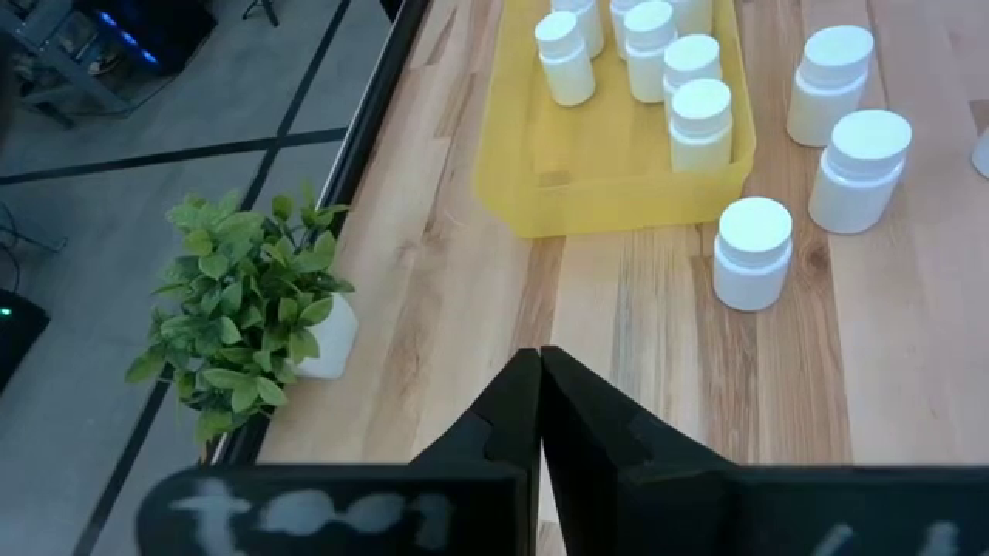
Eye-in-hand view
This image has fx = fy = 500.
in camera coordinates (x forward, y left, z up), what is the position of the pill bottle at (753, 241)? use cm.

(26.1, -13.3, 2.2)

